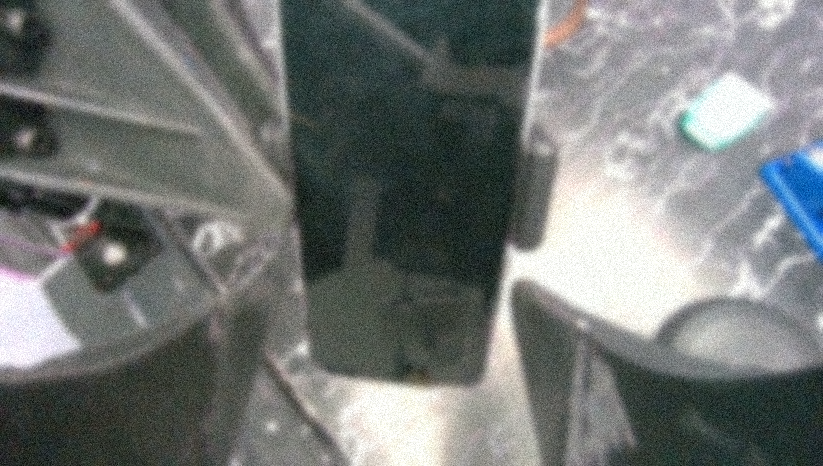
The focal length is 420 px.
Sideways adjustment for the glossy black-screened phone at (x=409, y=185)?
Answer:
Roughly 0.7 centimeters right for the glossy black-screened phone at (x=409, y=185).
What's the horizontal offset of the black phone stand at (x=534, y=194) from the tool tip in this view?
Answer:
It's 4.2 centimeters right.
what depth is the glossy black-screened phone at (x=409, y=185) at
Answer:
It's roughly 11.8 centimeters from the lens.
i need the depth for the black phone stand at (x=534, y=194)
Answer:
The depth is 11.8 centimeters.
